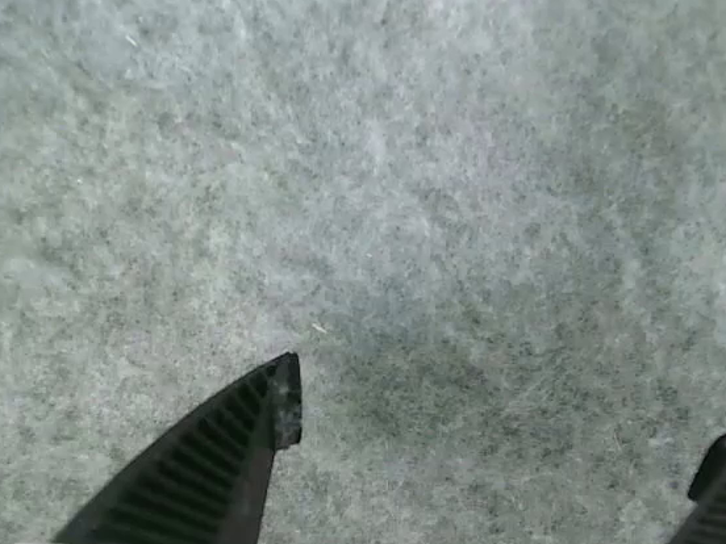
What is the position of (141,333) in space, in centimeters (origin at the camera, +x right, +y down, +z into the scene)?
(-5.3, 1.5, 14.0)

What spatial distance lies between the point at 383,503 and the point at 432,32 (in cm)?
11.8

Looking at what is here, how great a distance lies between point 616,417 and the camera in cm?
16.0

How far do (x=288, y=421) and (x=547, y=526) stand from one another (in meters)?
0.091

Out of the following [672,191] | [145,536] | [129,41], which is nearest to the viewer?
[145,536]

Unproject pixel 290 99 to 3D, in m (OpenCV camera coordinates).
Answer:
(-0.016, -0.039, 0.134)

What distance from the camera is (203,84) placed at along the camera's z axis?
13.1cm

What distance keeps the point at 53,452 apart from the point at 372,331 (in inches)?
3.28

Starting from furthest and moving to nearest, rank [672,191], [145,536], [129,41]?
[672,191] → [129,41] → [145,536]

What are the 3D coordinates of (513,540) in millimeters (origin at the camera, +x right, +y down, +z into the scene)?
(41, 74, 164)

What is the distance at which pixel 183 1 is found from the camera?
12.7cm

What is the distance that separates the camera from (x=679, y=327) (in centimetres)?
15.7

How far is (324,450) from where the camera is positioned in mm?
151

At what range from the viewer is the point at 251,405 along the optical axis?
0.369ft

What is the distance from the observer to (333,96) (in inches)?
5.30

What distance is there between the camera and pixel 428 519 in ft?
0.522

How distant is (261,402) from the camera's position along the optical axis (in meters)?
0.112

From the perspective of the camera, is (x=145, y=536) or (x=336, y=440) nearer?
(x=145, y=536)

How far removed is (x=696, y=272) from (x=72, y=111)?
0.509ft

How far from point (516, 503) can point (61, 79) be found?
15.3 cm

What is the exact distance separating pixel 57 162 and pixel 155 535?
0.087 metres

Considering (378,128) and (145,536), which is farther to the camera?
(378,128)
